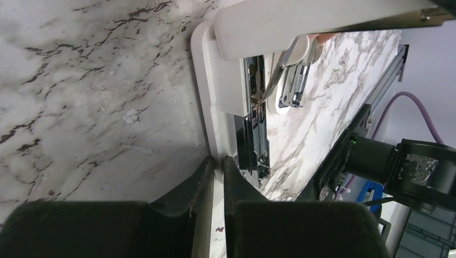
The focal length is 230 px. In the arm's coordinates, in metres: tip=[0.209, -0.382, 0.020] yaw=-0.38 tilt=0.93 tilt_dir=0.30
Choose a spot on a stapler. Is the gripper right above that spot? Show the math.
Stapler: pixel (258, 28)
Spot straight below the gripper: (210, 157)
Offset right in the picture: about -0.012 m (measured parallel to the ground, though from here the point appears right of the landing spot)
Offset up in the picture: about 0.075 m
Picture right, in the arm's axes = (cos(yaw), sin(yaw)) = (cos(-0.38), sin(-0.38)) = (0.929, -0.371)
Picture up, in the arm's axes = (-sin(yaw), cos(yaw)) = (0.371, 0.929)
Move = offset right * picture right + offset up * picture up = -0.012 * (0.929, -0.371) + 0.075 * (0.371, 0.929) = (0.017, 0.074) m
Target = tip + move = (0.209, -0.382) + (0.017, 0.074) = (0.226, -0.308) m
Length of the move = sqrt(0.017^2 + 0.074^2) = 0.076 m
Lined up (within 0.02 m)? 0.076 >= 0.02, so no
